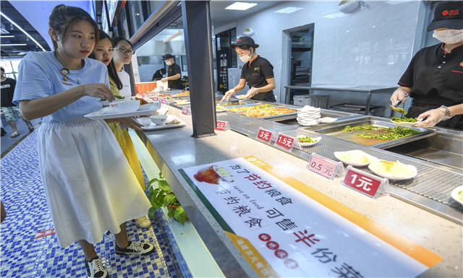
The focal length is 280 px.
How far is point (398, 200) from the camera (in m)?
0.832
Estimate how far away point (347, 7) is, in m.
3.861
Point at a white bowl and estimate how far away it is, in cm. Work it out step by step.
Pixel: (354, 162)
Opposite edges: (334, 155), (377, 159)
Apparent size = sqrt((377 - 334)^2 + (159 - 155)^2) = 43 px
True size: about 16.2 cm
Depth = focal length * true size / apparent size = 280 * 16.2 / 43 = 105.5 cm
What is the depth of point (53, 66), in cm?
113.5
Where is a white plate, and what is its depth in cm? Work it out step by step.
Pixel: (113, 115)
Opposite edges: (84, 115), (155, 110)
Apparent size = sqrt((155 - 84)^2 + (115 - 110)^2) = 71 px
True size: about 29.2 cm
Depth = focal length * true size / apparent size = 280 * 29.2 / 71 = 115.2 cm
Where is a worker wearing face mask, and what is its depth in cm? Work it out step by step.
Pixel: (253, 72)
Opposite edges: (243, 37), (261, 100)
Apparent size = sqrt((261 - 243)^2 + (100 - 37)^2) = 66 px
True size: about 63.9 cm
Depth = focal length * true size / apparent size = 280 * 63.9 / 66 = 271.1 cm
